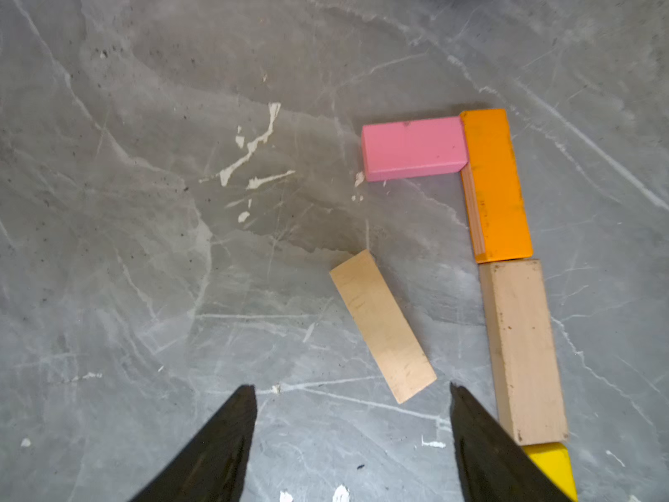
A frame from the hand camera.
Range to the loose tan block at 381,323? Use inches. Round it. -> 6 in
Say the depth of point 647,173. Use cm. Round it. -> 17 cm
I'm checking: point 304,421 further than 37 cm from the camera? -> Nope
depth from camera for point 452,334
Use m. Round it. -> 0.16 m
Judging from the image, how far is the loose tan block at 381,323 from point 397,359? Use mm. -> 19 mm
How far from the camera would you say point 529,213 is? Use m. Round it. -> 0.17 m
